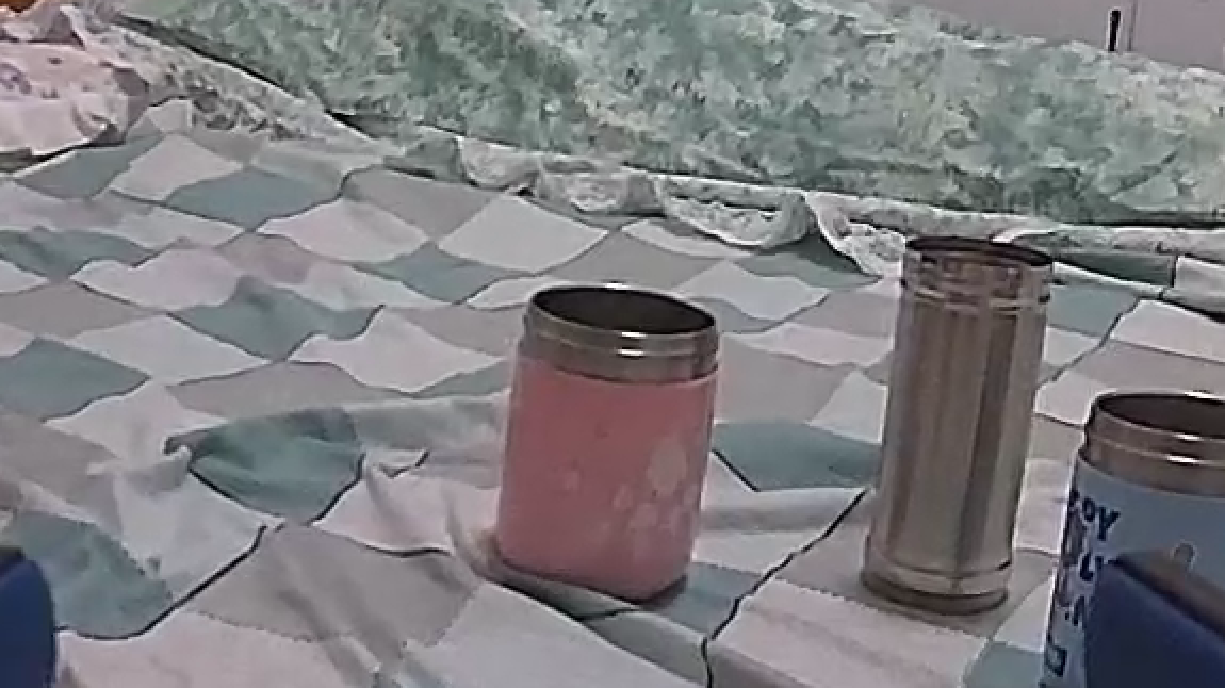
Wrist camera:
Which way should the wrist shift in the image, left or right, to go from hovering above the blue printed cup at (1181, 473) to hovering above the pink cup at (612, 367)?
left
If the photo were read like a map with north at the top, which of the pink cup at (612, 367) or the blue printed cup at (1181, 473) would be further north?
the pink cup
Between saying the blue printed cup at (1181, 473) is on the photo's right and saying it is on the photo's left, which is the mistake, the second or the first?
the second
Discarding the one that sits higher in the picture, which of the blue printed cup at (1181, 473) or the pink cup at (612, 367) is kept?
the blue printed cup
